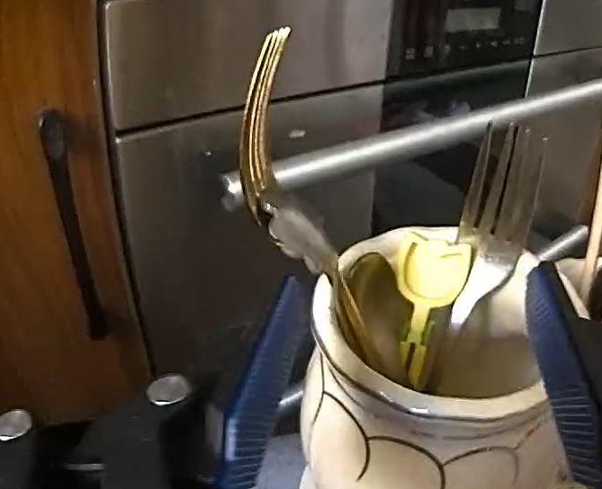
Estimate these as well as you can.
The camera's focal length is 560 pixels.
Query: what depth is the silver fork at pixel x=496, y=199 at
Result: 6.8 in
Query: ok so the spot at pixel x=549, y=306 and the spot at pixel x=27, y=38, which one is further away from the camera in this shot
Result: The spot at pixel x=27, y=38
Query: Work out how far the silver fork at pixel x=496, y=199 is from the yellow-handled utensil at pixel x=430, y=280.
Result: 1.4 in
Query: Checking: how far is the steel oven at pixel x=372, y=109 from my camera right now?
Result: 15.5 in
Query: Which one is more in the foreground, the yellow-handled utensil at pixel x=430, y=280 or the spot at pixel x=284, y=4?
Result: The yellow-handled utensil at pixel x=430, y=280
Query: How far back from the lens is the spot at pixel x=69, y=360?
Result: 13.9 in
Query: Depth estimate for the spot at pixel x=67, y=252, please.
Result: 12.3 in
